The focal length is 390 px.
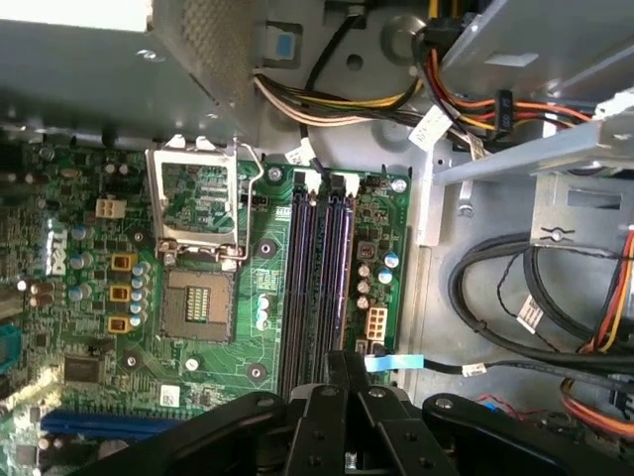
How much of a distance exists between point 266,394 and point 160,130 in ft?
0.49

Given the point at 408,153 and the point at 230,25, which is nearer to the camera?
the point at 230,25

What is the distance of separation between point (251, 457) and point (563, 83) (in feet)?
0.69

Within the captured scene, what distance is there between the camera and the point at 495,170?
0.15 meters

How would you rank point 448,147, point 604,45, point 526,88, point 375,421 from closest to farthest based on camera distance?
point 375,421 → point 604,45 → point 526,88 → point 448,147

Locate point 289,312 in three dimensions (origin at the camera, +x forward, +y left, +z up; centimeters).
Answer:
(22.5, 1.6, -4.0)

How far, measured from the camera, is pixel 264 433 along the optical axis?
101 mm

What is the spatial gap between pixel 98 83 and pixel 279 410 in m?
0.12

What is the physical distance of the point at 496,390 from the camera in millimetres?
249

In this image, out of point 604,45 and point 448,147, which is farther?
point 448,147

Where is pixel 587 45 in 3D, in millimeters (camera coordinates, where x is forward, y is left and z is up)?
(148, -103, 75)

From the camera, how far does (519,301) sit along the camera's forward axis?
9.65 inches

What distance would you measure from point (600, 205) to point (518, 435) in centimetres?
14.3

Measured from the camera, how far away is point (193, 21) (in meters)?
0.11

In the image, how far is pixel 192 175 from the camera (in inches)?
8.87

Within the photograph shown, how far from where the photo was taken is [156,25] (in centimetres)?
8.4

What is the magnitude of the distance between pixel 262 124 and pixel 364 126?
0.06 m

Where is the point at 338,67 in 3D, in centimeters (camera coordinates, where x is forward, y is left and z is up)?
(23.1, -1.2, 10.3)

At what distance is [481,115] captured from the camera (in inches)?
7.95

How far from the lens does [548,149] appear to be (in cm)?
11.3

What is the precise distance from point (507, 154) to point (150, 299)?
0.658 ft

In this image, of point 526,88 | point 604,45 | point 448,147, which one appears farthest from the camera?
point 448,147

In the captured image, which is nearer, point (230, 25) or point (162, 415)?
point (230, 25)
